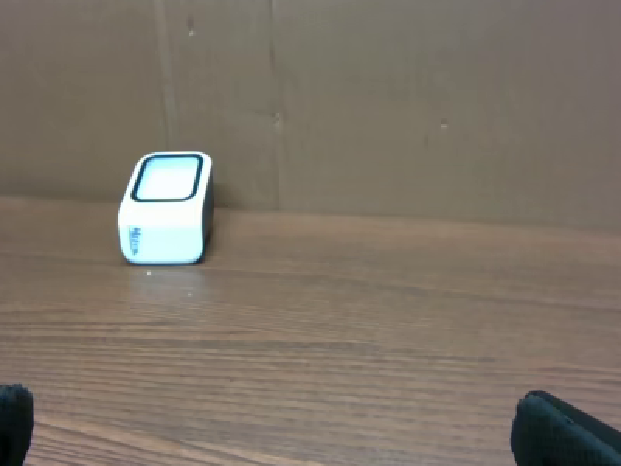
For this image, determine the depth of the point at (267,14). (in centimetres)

55.7 centimetres

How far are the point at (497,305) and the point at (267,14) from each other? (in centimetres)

38.7 centimetres

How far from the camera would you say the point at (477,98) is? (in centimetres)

55.6 centimetres

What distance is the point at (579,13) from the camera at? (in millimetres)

505 millimetres

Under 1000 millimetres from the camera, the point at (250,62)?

yes

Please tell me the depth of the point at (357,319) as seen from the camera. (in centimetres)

44.0 centimetres

